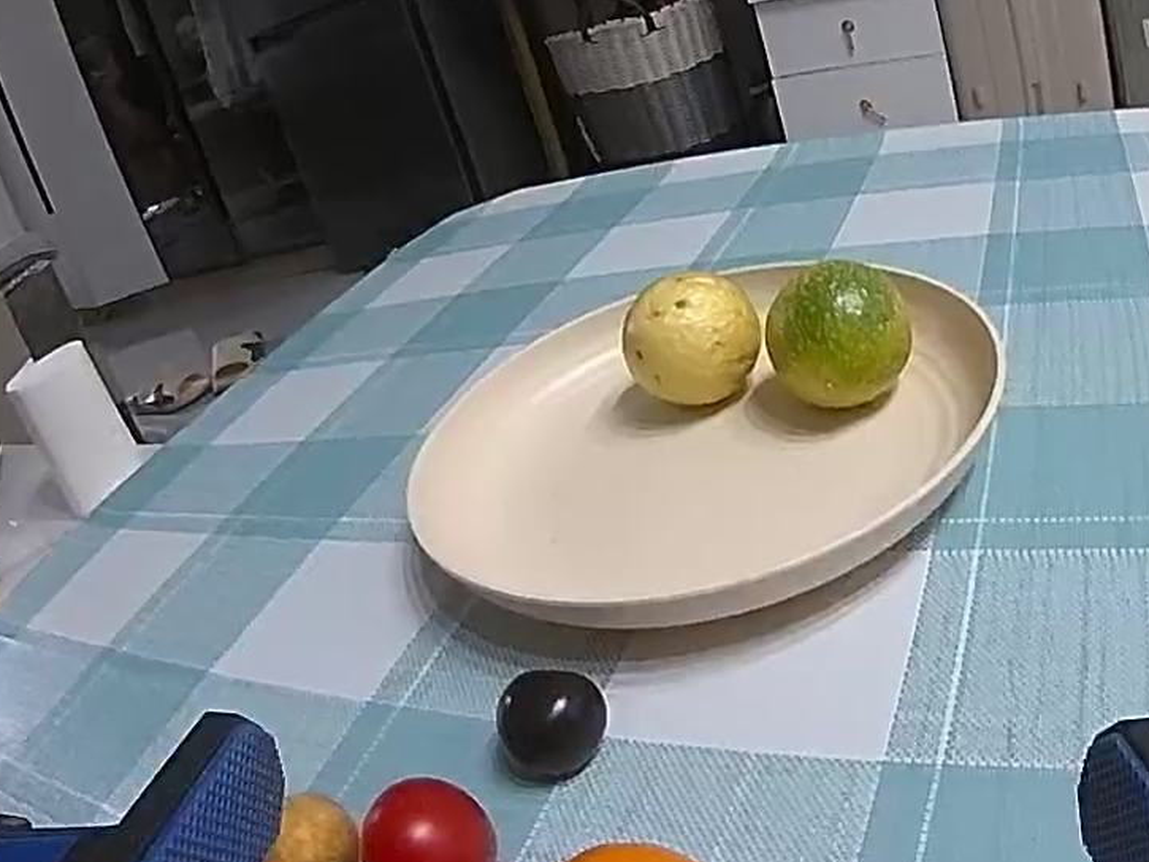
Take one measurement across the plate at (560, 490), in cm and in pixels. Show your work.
True size ≈ 18.7 cm
Edge pixels: (409, 482), (985, 430)
Size in pixels = sqrt((985 - 409)^2 + (482 - 430)^2) = 578 px
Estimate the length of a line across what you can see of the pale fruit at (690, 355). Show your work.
True size ≈ 4.6 cm
Edge pixels: (690, 273), (690, 406)
Size in pixels = 406 - 273 = 133 px
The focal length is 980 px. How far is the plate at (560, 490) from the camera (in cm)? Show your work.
Distance from the camera = focal length * true size / size in pixels = 980 * 18.7 / 578 = 31.7 cm
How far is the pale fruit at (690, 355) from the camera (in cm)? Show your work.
Distance from the camera = focal length * true size / size in pixels = 980 * 4.6 / 133 = 33.9 cm
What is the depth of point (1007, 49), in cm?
154.8
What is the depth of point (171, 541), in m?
0.392
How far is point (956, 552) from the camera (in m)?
0.257
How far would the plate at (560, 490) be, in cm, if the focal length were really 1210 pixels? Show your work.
Distance from the camera = focal length * true size / size in pixels = 1210 * 18.7 / 578 = 39.1 cm
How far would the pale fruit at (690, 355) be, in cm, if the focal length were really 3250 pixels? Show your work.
Distance from the camera = focal length * true size / size in pixels = 3250 * 4.6 / 133 = 112.4 cm
